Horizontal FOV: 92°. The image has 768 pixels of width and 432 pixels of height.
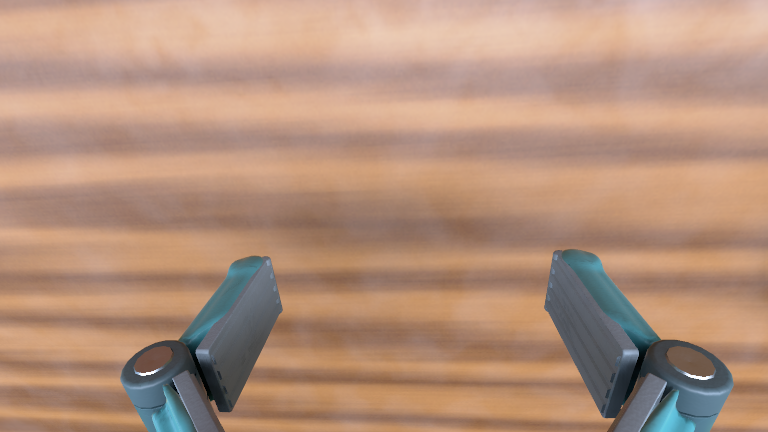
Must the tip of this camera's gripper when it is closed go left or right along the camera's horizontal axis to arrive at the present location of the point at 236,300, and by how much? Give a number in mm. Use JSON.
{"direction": "left", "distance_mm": 53}

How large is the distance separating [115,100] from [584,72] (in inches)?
10.65

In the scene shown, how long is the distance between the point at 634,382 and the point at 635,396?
2.3 cm

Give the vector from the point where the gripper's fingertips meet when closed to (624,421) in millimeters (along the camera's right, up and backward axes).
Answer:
(37, -16, 63)

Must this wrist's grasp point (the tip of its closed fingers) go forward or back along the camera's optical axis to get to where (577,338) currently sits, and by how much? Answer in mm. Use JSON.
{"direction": "back", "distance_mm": 27}

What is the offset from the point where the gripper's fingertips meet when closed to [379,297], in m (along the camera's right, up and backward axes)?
(-0.012, -0.038, -0.146)

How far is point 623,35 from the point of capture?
0.19m

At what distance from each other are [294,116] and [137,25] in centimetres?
9.5

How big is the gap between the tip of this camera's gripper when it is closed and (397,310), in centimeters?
15.8

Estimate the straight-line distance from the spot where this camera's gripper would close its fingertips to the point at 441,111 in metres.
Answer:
0.12

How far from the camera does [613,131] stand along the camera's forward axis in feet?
0.70

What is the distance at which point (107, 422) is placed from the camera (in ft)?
1.23

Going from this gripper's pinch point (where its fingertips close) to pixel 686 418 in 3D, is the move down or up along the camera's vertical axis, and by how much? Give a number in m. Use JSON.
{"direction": "down", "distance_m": 0.019}

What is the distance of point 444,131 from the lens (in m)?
0.22

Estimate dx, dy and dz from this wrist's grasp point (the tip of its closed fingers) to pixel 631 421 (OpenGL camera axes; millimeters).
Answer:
(38, -16, 63)

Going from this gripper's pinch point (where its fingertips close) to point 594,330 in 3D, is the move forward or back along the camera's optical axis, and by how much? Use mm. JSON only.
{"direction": "back", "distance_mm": 37}

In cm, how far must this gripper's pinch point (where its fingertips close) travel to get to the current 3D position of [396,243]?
12.3

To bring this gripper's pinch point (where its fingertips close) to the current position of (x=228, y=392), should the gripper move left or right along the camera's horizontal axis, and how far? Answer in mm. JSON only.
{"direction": "left", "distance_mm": 52}

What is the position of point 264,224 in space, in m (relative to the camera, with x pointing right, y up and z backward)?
(-0.082, -0.006, -0.257)

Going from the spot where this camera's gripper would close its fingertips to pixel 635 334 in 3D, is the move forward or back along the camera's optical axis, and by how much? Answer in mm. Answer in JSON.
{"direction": "back", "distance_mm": 44}
